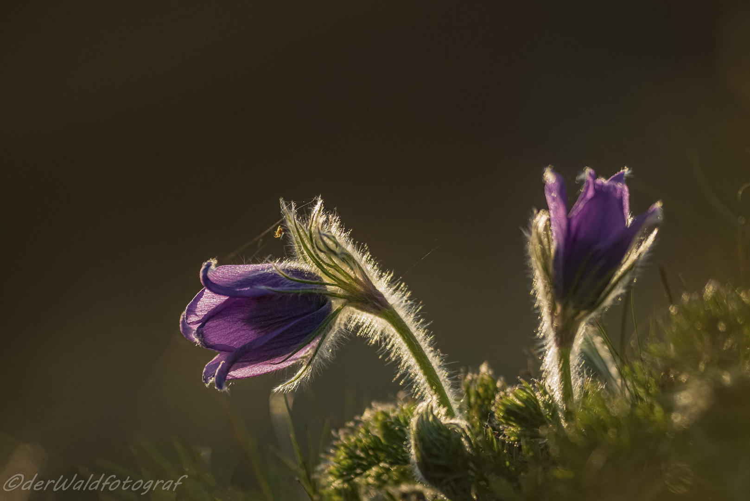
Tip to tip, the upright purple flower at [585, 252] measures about 4.3 centimetres.
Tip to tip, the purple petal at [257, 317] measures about 3.6 centimetres.
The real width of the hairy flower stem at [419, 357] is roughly 0.4 centimetres.
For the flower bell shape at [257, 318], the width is 2.8 centimetres.
